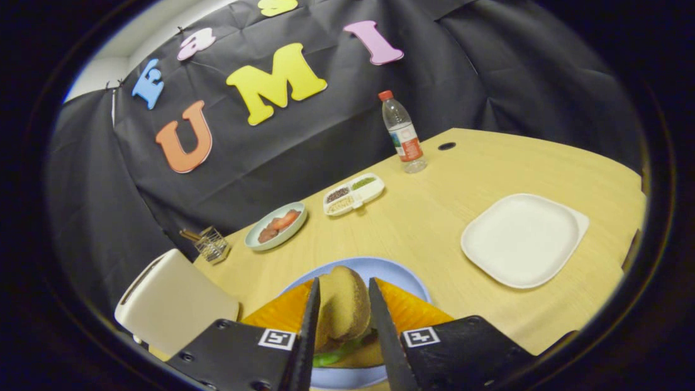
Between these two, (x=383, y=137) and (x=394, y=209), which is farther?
(x=383, y=137)

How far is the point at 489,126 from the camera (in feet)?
2.450

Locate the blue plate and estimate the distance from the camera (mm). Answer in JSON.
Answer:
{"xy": [400, 274], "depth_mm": 209}

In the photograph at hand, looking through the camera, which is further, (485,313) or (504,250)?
(504,250)

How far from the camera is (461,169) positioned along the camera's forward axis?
41.0 centimetres

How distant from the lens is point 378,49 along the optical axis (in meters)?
0.614

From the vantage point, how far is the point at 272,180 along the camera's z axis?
2.517 feet

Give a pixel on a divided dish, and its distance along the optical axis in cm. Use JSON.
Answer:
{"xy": [354, 194], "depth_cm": 50.9}

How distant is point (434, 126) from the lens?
0.778 meters

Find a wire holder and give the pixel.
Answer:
[212, 244]

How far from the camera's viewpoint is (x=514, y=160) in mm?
333

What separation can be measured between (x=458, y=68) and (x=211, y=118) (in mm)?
1126

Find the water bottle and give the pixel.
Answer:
[403, 133]

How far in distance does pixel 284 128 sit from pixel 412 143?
0.502 meters

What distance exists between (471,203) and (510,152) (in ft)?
0.822

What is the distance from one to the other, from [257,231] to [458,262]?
0.508 metres

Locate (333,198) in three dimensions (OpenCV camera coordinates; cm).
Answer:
(-3.7, 0.8, 53.7)

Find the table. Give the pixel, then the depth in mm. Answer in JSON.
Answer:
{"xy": [444, 211], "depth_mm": 314}

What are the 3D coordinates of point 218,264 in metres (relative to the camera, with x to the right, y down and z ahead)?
(-0.362, 0.224, 0.451)

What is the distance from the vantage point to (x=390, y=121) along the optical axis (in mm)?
433

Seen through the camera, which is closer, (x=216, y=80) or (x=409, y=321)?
(x=409, y=321)

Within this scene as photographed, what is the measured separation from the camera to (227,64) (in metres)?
0.564
